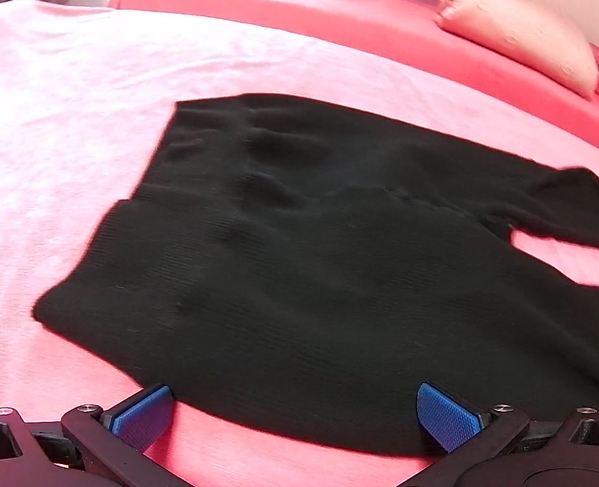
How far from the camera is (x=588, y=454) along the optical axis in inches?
2.20

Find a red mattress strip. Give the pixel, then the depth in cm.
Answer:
(334, 15), 81.8 cm

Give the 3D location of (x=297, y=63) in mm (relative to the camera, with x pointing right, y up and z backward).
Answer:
(-1, 213, -426)

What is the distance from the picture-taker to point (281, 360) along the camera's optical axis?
14.6cm

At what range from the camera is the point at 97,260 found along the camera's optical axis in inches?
6.64

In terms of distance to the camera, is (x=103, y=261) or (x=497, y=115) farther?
(x=497, y=115)

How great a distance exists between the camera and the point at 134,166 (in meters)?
0.260

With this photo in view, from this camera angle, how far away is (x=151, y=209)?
200 mm

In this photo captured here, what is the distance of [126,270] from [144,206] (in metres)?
0.047

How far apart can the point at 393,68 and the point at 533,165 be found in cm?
22.6

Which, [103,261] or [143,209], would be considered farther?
[143,209]

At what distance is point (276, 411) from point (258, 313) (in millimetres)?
43

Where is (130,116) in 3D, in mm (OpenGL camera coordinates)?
(-149, 117, -311)

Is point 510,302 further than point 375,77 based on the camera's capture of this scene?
No

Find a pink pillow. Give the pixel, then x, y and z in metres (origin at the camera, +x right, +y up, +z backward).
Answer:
[516,34], at (0.565, 0.572, -0.807)

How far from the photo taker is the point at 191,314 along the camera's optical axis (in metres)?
0.150

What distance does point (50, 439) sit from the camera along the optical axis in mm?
75

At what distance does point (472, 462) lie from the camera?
6.6cm

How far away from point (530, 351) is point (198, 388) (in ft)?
0.571
